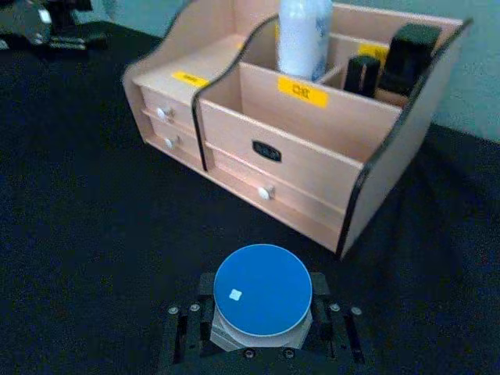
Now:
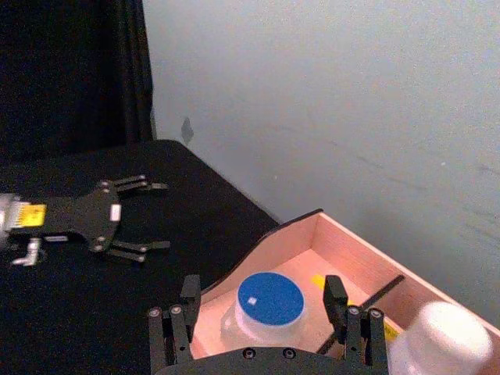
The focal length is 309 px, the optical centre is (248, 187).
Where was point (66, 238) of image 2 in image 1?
[6, 45]
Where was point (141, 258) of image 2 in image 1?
[83, 47]
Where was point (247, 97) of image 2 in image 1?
out of view
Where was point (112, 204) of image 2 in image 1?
[40, 10]
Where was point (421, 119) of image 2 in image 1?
out of view
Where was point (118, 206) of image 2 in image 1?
[45, 12]
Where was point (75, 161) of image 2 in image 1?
out of view
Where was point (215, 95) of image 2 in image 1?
out of view
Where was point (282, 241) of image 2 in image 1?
[203, 15]
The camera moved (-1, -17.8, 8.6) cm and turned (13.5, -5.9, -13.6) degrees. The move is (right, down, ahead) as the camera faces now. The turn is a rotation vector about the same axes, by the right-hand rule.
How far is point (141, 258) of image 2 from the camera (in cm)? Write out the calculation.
Match in image 1: (83, 47)
Lens distortion: small
With the camera's turn undone = (83, 47) rotated by (-13.5, 5.9, 13.6) degrees = (158, 105)
Shift in y = 105 - 258 = -153 px
Pixels from centre = 105 - 187 = -82 px
Depth = (focal length * move down - pixels from centre * move ahead) / shift = (309 * (-17.8) - (-82) * 8.6) / (-153) = (-5500.2 - (-705.2)) / (-153) = -4795 / (-153) = 31.3 cm
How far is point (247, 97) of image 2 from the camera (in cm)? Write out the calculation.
Match in image 1: out of view, so can't triangulate
Estimated depth ~ 54.3 cm
